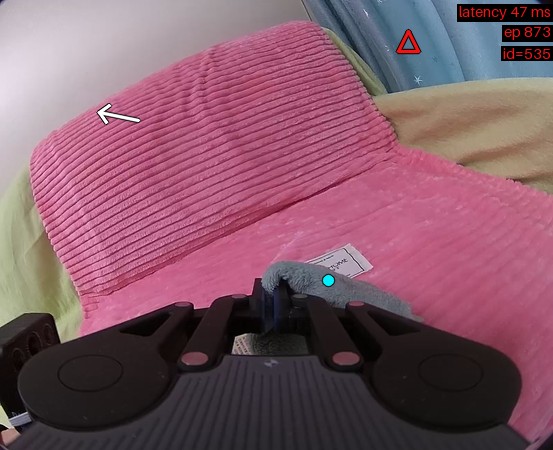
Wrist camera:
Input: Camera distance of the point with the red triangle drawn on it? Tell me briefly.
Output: About 19.8in.
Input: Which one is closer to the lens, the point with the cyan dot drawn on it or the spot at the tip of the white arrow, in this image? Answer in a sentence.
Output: The nearer one is the point with the cyan dot drawn on it.
